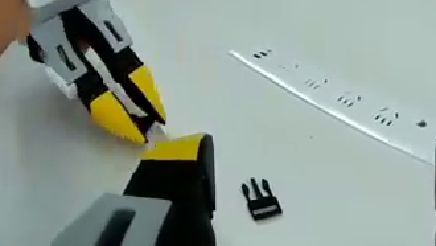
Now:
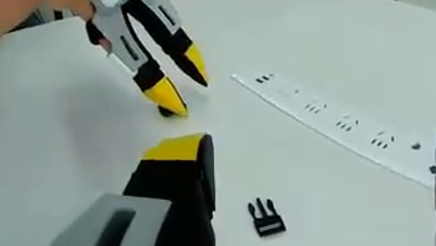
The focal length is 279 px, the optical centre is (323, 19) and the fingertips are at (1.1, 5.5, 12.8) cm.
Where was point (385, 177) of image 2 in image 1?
[387, 155]
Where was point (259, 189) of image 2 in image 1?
[254, 169]
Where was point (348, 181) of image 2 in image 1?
[349, 160]
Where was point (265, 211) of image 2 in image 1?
[260, 192]
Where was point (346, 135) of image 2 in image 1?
[348, 111]
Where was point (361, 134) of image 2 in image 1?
[363, 110]
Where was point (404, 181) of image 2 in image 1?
[408, 159]
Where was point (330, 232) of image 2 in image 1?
[330, 214]
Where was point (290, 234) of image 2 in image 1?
[286, 217]
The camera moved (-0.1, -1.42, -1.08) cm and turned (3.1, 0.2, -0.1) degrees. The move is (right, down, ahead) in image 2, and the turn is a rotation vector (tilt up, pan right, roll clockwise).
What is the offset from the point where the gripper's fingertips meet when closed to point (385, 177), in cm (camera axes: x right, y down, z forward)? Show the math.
In image 1: (387, 155)
Lens distortion: too large to triangulate
Depth: about 21.4 cm
Right of the camera: about 5.4 cm
Down from the camera: about 14.0 cm
From the fingertips = (right, down, depth) - fingertips = (5.4, 14.0, 21.4) - (1.1, 5.5, 12.8) = (4.3, 8.5, 8.6) cm
Between the fingers? no
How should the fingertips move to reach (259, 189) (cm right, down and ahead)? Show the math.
In image 1: (254, 169)
Lens distortion: too large to triangulate
Depth: about 19.4 cm
Right of the camera: about -5.3 cm
Down from the camera: about 14.0 cm
From the fingertips = (right, down, depth) - fingertips = (-5.3, 14.0, 19.4) - (1.1, 5.5, 12.8) = (-6.4, 8.5, 6.6) cm
Between the fingers? no
